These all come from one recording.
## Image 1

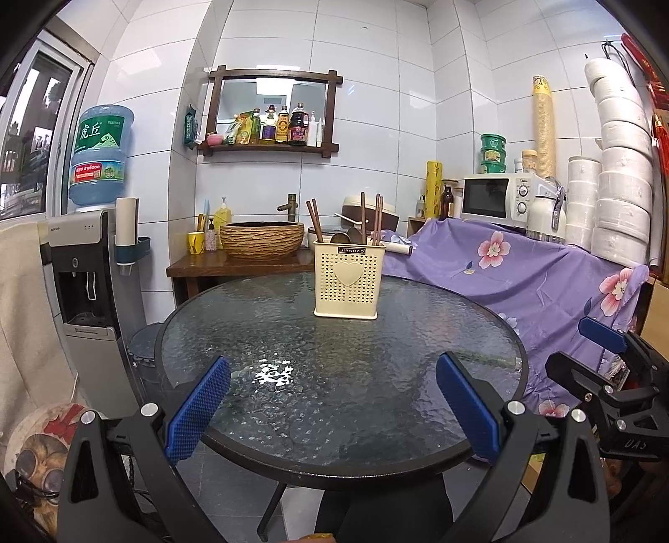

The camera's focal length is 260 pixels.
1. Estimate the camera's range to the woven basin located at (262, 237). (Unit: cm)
96.7
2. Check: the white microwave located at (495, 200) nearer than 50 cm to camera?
no
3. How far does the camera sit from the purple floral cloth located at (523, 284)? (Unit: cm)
69.8
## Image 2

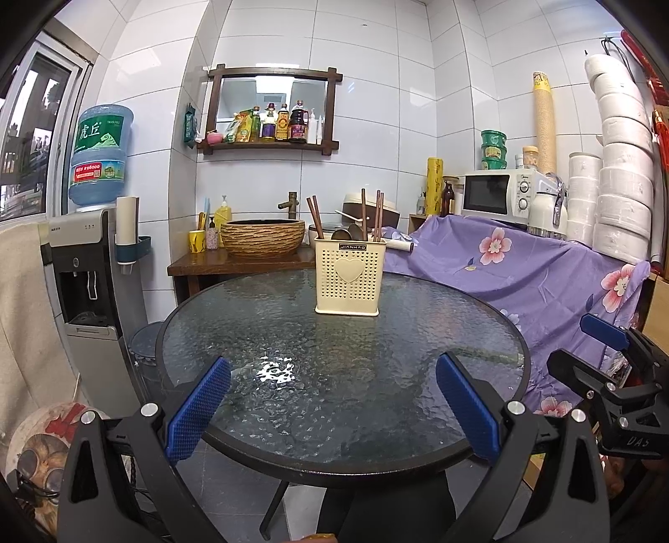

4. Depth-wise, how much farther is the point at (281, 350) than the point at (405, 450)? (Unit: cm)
18.6
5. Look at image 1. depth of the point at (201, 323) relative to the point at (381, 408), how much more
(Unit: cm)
18.8
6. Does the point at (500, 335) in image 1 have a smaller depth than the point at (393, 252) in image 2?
yes
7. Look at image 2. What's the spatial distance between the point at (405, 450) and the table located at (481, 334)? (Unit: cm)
33.8
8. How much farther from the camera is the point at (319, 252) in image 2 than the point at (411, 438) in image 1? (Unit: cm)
27.2
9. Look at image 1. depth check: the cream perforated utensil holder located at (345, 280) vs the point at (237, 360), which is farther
cream perforated utensil holder located at (345, 280)
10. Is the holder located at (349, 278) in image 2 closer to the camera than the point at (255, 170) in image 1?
yes
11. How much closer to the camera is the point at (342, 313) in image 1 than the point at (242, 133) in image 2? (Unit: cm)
57.1
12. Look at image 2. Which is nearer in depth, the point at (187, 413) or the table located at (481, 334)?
point at (187, 413)
